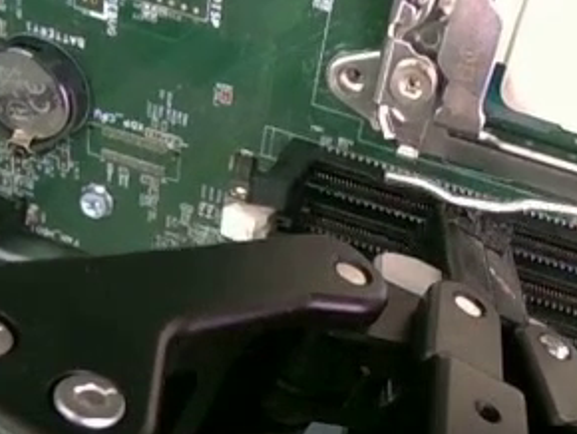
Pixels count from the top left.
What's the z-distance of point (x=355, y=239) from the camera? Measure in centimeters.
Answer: Approximately 17.2 centimeters
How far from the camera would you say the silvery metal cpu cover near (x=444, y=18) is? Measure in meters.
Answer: Approximately 0.143 meters
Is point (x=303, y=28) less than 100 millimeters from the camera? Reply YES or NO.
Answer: NO
